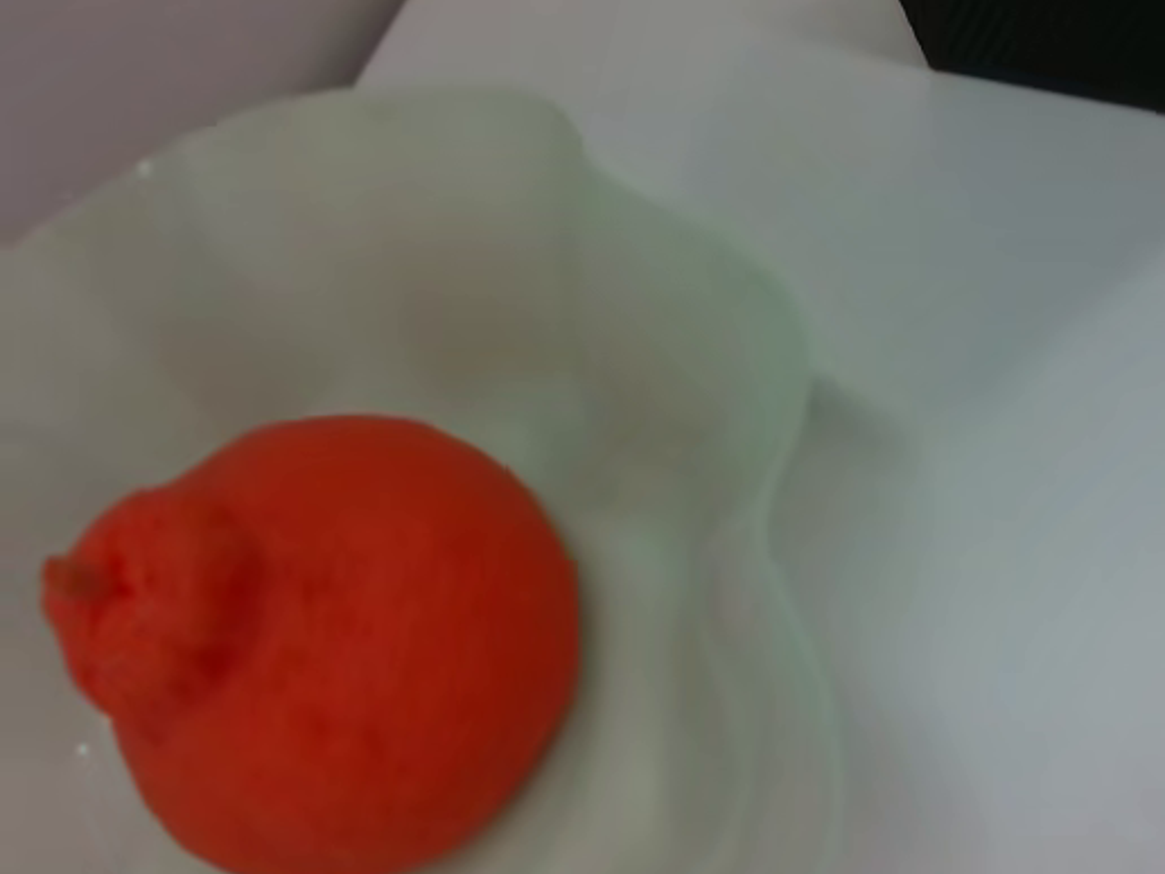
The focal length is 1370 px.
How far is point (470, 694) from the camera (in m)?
0.224
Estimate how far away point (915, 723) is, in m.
0.234
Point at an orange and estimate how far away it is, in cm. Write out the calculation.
Pixel: (319, 680)
Edges: (223, 450), (456, 845)
Span in the image = sqrt((456 - 223)^2 + (845 - 450)^2) = 459 px
Physical span: about 7.9 cm
Depth = focal length * physical span / span in the image = 1370 * 7.9 / 459 = 23.6 cm
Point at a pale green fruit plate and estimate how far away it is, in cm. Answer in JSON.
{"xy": [680, 312], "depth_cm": 23.8}
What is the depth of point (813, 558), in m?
0.253
